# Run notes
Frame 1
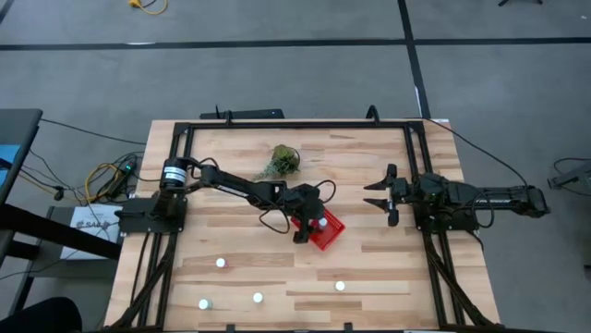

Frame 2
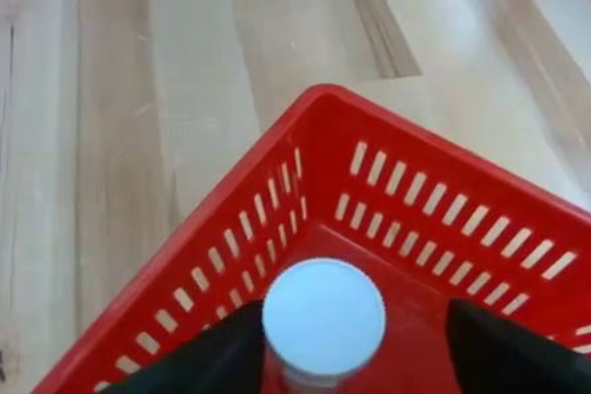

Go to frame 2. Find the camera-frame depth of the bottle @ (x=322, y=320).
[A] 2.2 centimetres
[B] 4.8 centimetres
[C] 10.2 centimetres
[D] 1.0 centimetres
[C]
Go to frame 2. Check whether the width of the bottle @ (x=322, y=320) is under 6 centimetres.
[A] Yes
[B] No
[A]
